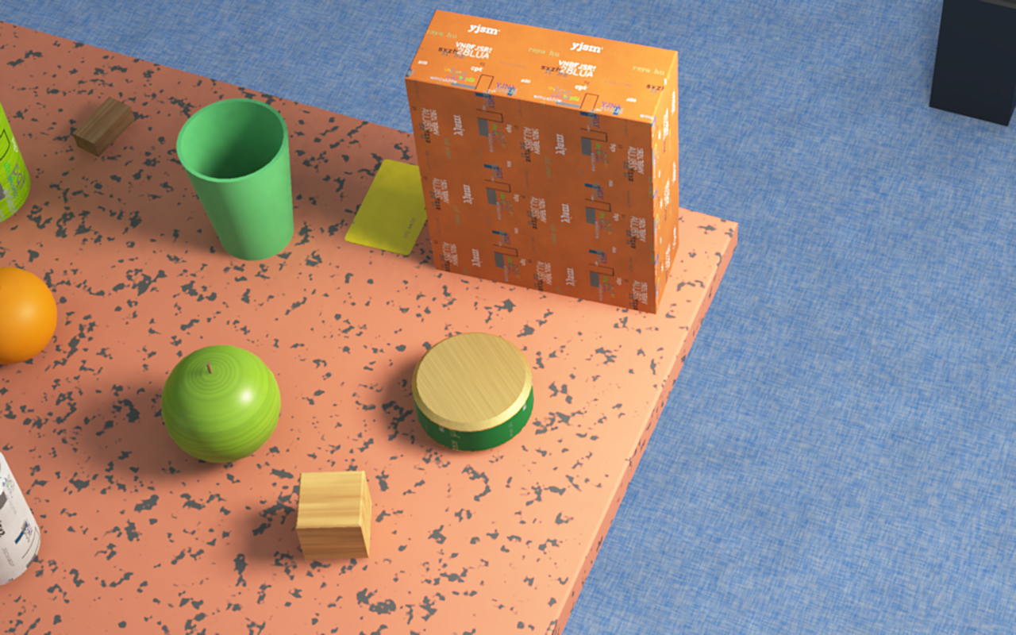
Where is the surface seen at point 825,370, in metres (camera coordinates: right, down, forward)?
(0.404, 0.067, 2.604)

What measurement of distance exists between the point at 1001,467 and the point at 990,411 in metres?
0.082

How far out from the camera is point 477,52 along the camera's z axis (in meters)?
1.387

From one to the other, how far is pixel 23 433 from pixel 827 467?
1277mm

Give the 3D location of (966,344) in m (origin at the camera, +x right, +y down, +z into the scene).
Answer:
(0.584, 0.035, 2.612)

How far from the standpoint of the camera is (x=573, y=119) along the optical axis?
1.360 meters

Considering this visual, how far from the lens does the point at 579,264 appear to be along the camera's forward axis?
4.875 feet

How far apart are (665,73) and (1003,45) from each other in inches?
57.63

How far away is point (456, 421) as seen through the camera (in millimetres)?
1420

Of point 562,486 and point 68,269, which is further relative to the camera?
point 68,269

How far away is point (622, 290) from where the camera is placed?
1.495 metres

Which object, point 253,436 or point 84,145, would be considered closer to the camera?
point 253,436

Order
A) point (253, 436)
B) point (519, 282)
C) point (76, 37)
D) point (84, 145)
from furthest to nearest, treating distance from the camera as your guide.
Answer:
point (76, 37) > point (84, 145) > point (519, 282) > point (253, 436)

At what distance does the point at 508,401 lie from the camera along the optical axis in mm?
1427

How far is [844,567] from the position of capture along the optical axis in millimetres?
2432

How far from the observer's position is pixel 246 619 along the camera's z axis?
137.9cm

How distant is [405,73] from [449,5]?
0.148 m
